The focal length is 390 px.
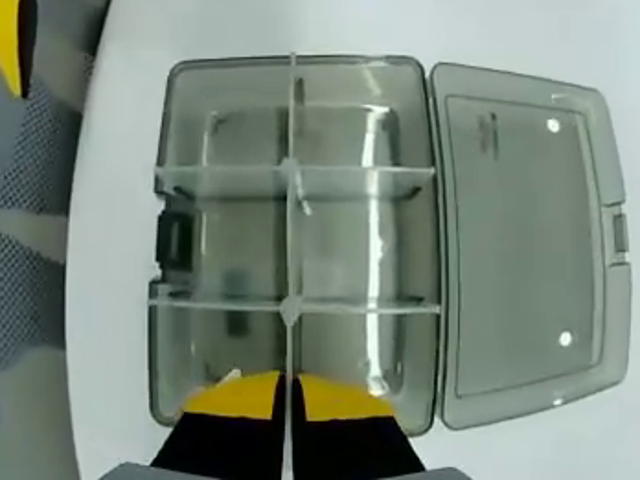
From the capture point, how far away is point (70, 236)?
0.195m

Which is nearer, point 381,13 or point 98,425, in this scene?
point 98,425

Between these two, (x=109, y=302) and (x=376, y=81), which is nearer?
(x=376, y=81)

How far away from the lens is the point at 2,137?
18.2cm

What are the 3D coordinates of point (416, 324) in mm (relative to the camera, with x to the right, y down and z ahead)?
(44, 39, 173)

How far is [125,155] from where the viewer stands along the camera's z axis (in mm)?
199

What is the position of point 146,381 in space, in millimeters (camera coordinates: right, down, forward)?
(-92, 79, 187)

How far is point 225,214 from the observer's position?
0.194 meters

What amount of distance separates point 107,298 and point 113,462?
10.2 cm

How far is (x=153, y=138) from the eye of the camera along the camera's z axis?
0.200 meters

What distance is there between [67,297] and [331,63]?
0.633 feet

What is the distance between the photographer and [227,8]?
8.21 inches

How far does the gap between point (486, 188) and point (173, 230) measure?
0.142 metres

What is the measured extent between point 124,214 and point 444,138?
17.1 centimetres

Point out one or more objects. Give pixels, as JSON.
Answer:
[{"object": "held divider", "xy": [291, 341]}]

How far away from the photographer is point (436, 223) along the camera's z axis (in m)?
0.156

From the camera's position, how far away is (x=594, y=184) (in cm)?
17.1

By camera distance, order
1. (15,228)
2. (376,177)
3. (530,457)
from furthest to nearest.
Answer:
(15,228)
(530,457)
(376,177)
